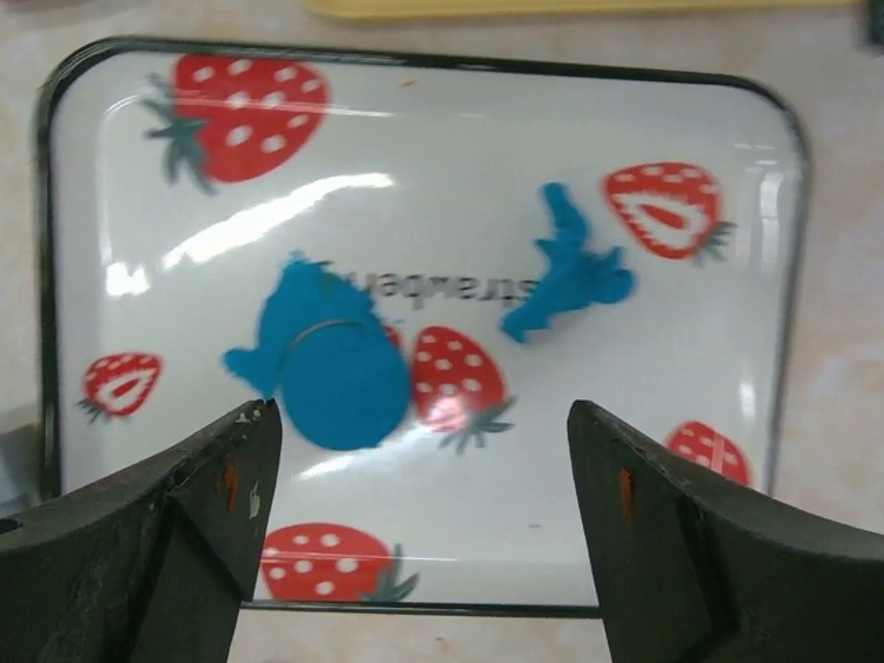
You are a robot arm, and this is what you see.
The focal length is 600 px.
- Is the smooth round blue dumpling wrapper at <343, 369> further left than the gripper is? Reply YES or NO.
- YES
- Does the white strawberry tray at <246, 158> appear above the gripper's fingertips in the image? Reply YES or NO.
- YES
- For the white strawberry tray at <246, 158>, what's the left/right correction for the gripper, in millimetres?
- Left: 85 millimetres
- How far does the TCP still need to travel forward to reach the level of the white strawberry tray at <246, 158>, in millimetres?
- 166 millimetres
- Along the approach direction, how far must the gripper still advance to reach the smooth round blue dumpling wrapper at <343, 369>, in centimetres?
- 9.6 centimetres
